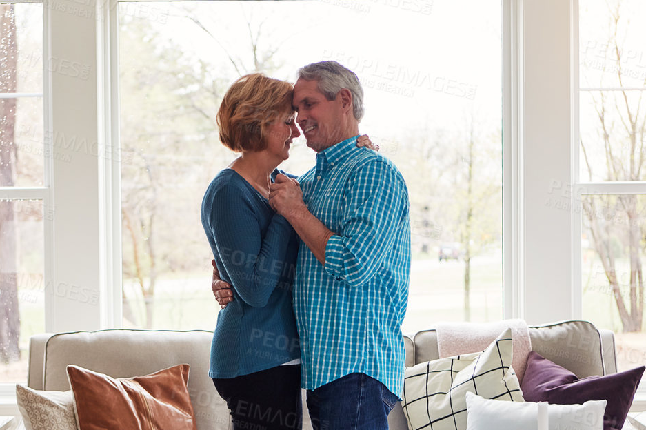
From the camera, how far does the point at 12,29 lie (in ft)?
13.3

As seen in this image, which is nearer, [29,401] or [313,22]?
[29,401]

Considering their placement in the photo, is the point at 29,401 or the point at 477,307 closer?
the point at 29,401

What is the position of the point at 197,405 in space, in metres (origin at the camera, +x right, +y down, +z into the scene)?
(-0.44, 0.67, 3.36)

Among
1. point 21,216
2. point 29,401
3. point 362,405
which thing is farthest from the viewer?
point 21,216

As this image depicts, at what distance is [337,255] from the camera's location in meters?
2.15

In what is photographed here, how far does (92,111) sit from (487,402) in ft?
6.58

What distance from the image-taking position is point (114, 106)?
4061 mm

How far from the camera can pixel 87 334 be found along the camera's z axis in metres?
3.47

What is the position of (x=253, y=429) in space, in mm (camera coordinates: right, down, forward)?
(-167, 516, 2284)

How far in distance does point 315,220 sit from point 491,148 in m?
2.08

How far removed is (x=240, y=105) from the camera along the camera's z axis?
2.30m

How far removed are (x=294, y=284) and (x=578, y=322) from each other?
5.25 feet

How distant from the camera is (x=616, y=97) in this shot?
4116 millimetres

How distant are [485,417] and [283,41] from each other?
1.87 meters

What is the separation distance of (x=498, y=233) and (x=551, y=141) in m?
0.43

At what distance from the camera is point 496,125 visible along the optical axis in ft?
13.5

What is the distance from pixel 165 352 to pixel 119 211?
872mm

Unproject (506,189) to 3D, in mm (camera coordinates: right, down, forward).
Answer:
(765, -103, 4080)

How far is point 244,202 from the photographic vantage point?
7.28 ft

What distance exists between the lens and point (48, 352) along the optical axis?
3.41m

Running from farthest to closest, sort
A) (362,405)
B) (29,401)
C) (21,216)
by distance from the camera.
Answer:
(21,216) → (29,401) → (362,405)

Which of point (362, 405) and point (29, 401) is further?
point (29, 401)
